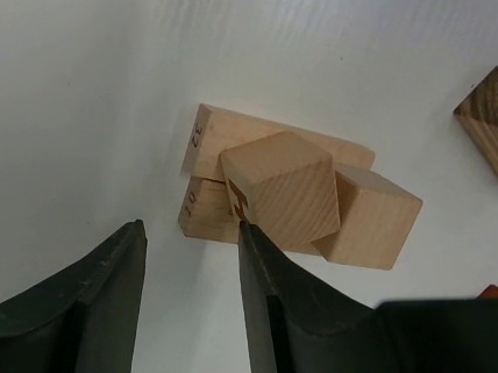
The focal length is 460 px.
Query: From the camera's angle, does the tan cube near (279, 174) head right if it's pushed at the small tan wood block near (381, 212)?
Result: yes
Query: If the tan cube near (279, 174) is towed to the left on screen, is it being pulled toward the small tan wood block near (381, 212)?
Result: no
